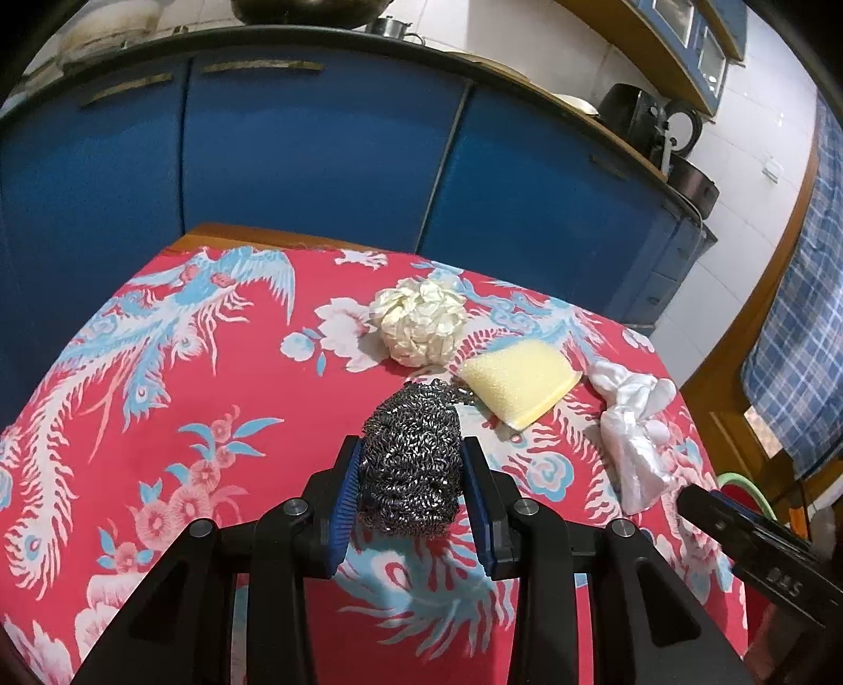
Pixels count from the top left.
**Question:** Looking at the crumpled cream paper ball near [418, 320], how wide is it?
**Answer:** 6 cm

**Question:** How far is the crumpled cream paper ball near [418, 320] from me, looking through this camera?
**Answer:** 18 cm

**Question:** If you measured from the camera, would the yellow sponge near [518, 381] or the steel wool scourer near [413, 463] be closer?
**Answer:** the steel wool scourer

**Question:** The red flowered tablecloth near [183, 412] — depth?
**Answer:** 14 cm

